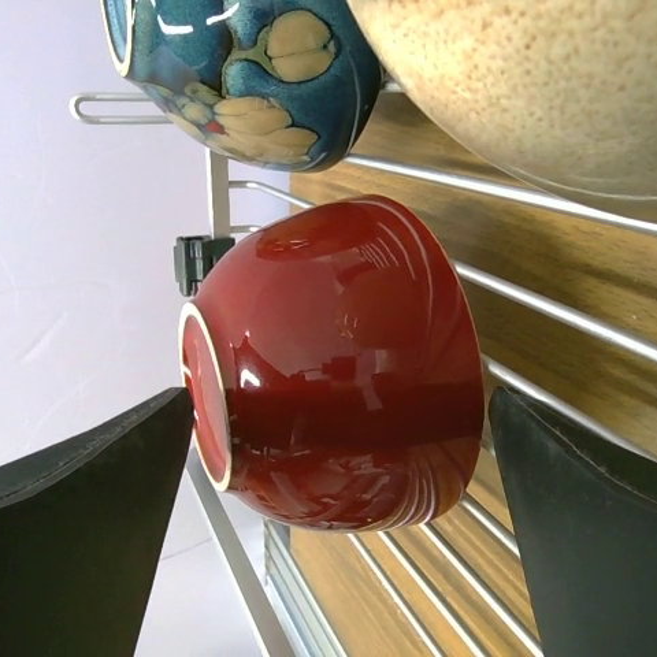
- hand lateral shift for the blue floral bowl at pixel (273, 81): 20 mm to the left.
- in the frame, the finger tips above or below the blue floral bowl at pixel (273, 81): Below.
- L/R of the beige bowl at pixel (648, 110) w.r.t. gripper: Right.
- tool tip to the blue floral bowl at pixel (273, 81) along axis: 78 mm.
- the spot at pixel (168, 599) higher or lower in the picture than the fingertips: Lower.
